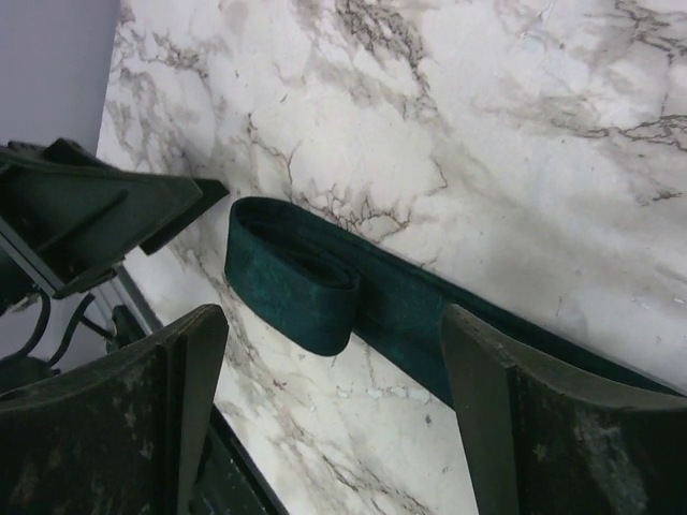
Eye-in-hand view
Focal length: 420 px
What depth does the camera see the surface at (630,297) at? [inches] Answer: approx. 6.0in
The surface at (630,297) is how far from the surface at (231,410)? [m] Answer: approx. 0.285m
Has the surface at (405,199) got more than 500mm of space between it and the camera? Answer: no
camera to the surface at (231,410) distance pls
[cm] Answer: approx. 33.2cm
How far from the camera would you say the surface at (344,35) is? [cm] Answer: approx. 22.9cm
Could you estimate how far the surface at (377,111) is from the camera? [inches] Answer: approx. 8.6in
